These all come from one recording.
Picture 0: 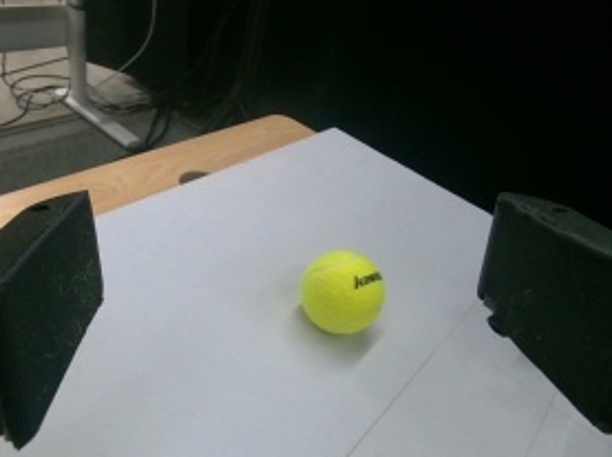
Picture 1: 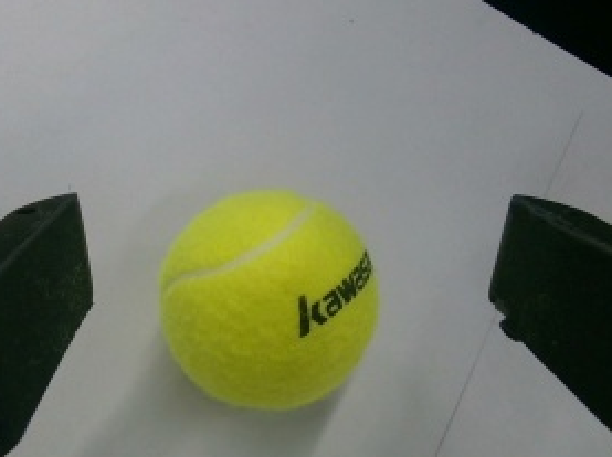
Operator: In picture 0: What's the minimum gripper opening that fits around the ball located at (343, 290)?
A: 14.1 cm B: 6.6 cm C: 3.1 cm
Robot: B: 6.6 cm
